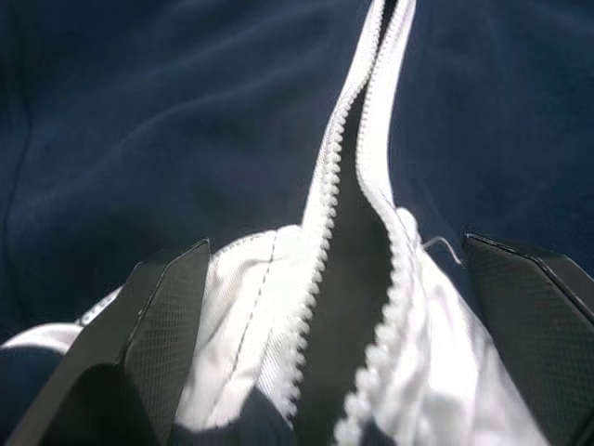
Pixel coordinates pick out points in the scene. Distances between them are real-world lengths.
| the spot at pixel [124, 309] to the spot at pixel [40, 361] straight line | 3.4 centimetres |
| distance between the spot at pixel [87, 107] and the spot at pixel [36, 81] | 2.5 centimetres |
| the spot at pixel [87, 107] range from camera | 13.3 centimetres |
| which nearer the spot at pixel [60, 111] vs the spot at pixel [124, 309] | the spot at pixel [124, 309] |
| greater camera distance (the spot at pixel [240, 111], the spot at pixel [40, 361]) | the spot at pixel [240, 111] |
